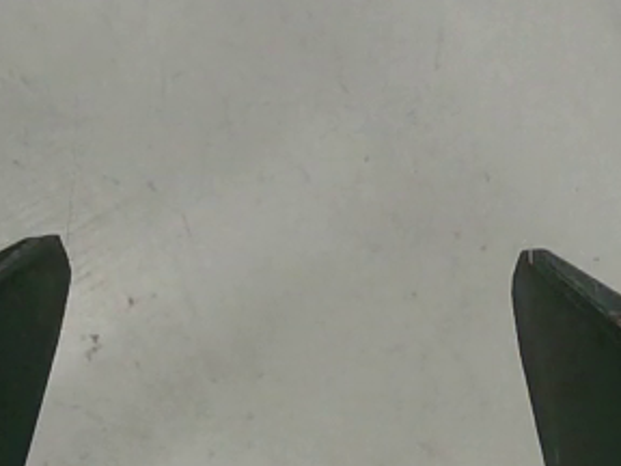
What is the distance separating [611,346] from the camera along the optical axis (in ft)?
0.335

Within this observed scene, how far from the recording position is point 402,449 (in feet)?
1.444

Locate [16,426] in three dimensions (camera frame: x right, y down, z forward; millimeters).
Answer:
(-45, 29, 131)

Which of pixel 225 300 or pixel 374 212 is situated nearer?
pixel 225 300

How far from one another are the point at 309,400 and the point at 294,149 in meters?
0.127

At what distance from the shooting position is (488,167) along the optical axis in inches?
18.73

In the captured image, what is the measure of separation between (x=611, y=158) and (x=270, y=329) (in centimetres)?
23.0

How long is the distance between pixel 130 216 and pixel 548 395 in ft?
1.029

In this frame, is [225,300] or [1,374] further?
[225,300]

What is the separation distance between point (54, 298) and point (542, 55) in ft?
1.337

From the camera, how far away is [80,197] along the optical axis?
41.1 centimetres

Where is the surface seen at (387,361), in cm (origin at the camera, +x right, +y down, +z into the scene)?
(4.0, 6.5, 44.4)

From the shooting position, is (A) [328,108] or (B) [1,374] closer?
(B) [1,374]

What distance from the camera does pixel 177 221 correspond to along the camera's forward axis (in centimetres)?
42.3

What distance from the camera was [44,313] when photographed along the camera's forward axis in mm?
142

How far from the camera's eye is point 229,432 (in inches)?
16.42

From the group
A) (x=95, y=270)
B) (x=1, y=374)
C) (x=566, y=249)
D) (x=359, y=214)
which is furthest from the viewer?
(x=566, y=249)

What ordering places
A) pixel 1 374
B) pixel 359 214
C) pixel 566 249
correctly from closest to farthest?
pixel 1 374, pixel 359 214, pixel 566 249

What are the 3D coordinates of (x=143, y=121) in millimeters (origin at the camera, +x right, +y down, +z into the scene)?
(-84, -56, 424)

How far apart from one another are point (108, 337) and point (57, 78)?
12.9 centimetres

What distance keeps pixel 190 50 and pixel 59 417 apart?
0.626ft

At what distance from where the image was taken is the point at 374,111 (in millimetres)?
460

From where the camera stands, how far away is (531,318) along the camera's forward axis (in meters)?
0.140
